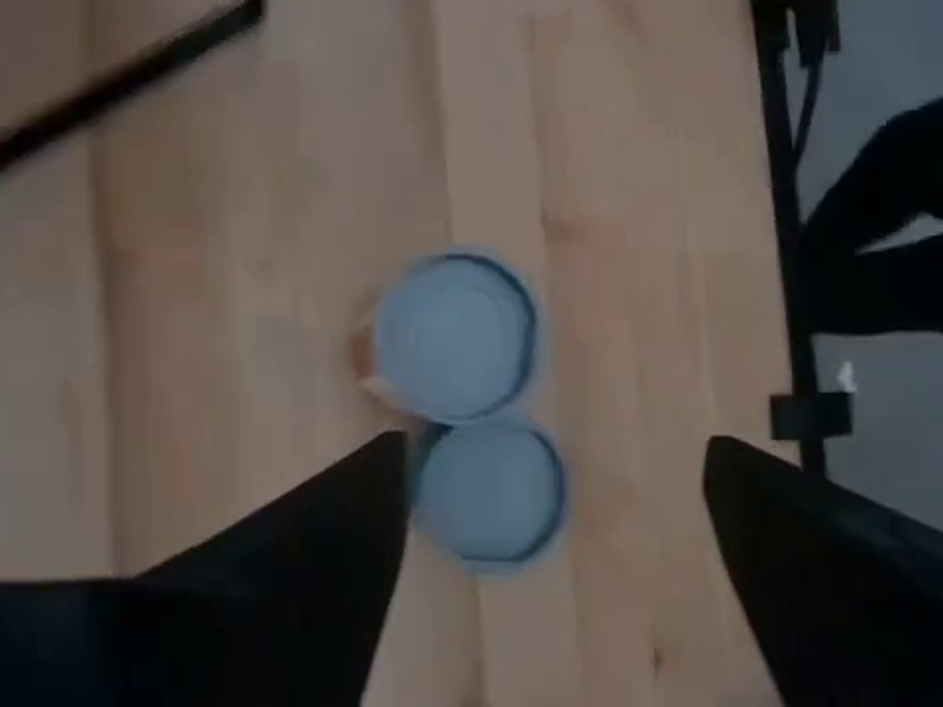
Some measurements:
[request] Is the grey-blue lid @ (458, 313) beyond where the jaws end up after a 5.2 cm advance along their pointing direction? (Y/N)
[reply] Y
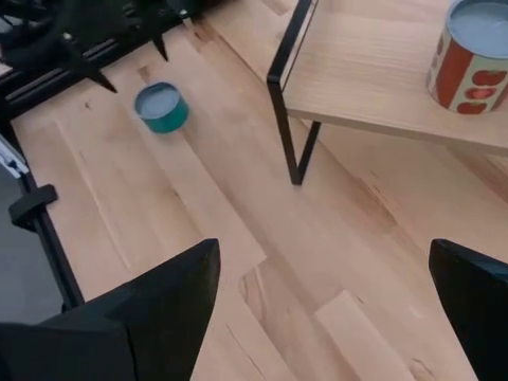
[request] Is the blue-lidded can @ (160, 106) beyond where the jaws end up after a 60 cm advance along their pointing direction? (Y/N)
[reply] N
